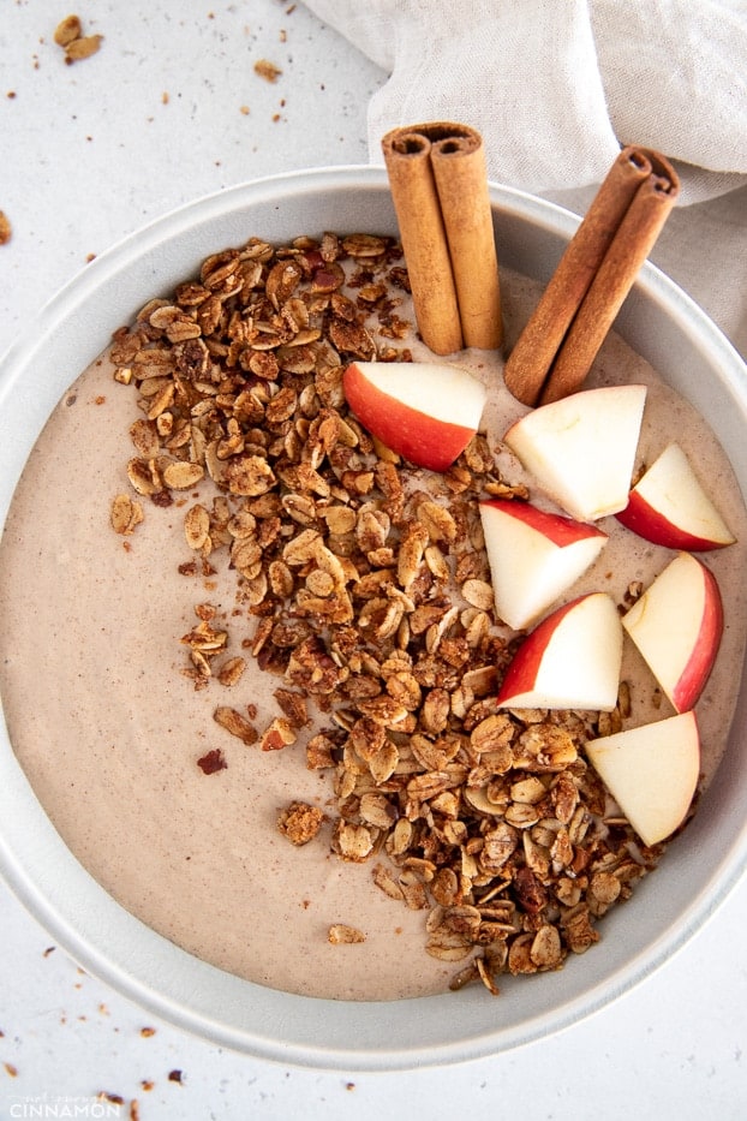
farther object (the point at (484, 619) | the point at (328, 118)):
The point at (328, 118)
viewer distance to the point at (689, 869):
12.4 inches
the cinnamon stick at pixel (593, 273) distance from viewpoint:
11.6 inches
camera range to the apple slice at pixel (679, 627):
12.2 inches
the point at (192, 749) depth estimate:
12.8 inches
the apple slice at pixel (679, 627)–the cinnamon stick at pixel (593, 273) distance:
3.1 inches
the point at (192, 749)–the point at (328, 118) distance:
6.5 inches
